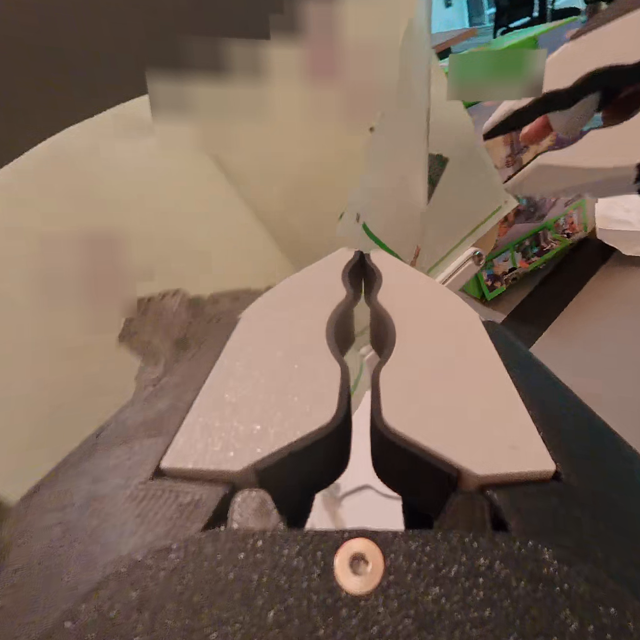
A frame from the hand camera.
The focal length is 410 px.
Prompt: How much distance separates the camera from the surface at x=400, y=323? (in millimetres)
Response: 93 millimetres

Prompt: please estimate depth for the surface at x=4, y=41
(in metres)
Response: 0.188 metres

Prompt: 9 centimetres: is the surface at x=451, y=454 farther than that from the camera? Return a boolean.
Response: False

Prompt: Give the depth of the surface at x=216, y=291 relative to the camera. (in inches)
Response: 7.9 inches

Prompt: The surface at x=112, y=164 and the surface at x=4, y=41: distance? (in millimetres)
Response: 71 millimetres

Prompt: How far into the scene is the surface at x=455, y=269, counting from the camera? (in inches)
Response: 11.1 inches

